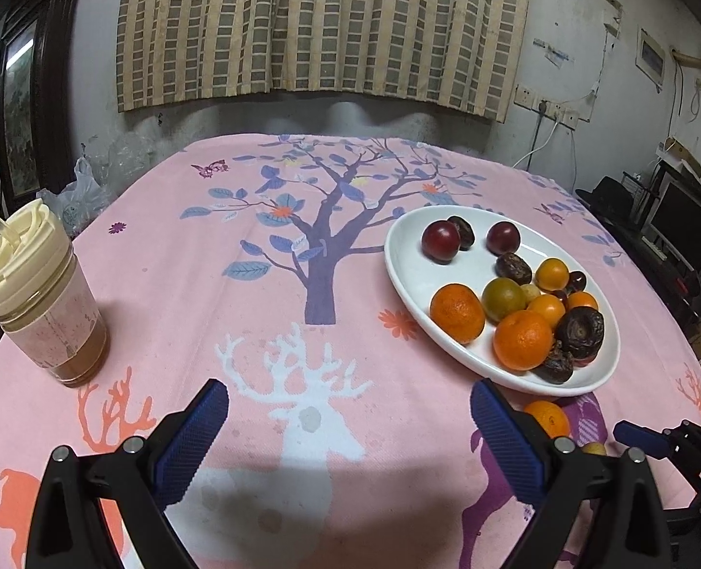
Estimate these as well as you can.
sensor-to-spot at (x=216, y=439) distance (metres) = 0.145
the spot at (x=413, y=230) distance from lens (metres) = 0.301
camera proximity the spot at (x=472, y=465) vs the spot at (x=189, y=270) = spot at (x=472, y=465)
